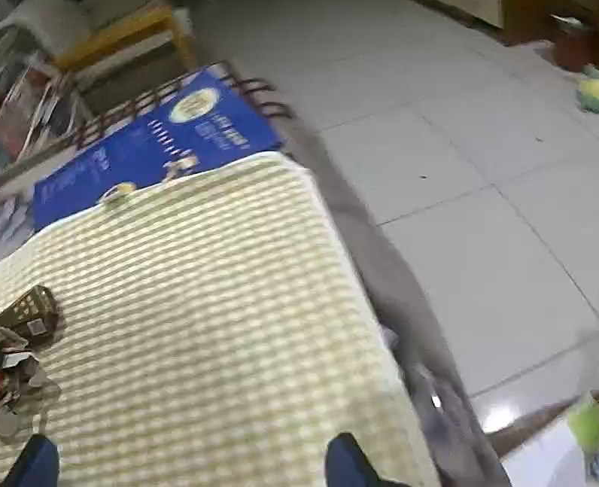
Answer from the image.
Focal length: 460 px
Prompt: Camera distance of pixel x=40, y=64? Answer in metres. Round it. Tell me briefly.
Response: Maybe 1.59 m.

Prompt: Which lies at a shorter distance from the camera: pixel x=582, y=238 or pixel x=153, y=451? Answer in a sentence.
Response: Pixel x=153, y=451 is closer to the camera.

Prompt: How do pixel x=381, y=341 and pixel x=537, y=191 compare, which is closer to the camera? Answer in a sentence.
Response: It looks like pixel x=381, y=341 is nearer.

Prompt: Which sits in front relative to the camera, pixel x=89, y=421 or pixel x=272, y=476? Tell me briefly.
Response: Pixel x=272, y=476, by the look of it.

Prompt: Give me the direct distance from pixel x=40, y=64 to pixel x=381, y=341. Answer in metres. Round it. Tell me briefly.
Response: Roughly 1.89 m.

Prompt: In three-dimensional space, how far apart are pixel x=89, y=421 and pixel x=537, y=191? Answer in metres. Round it. Answer in a sentence.
Response: The distance is about 1.46 m.

Prompt: How far are pixel x=153, y=451 and pixel x=272, y=476 from each other? Answer in metres. Round it. Answer in a sentence.
Response: They're about 0.07 m apart.

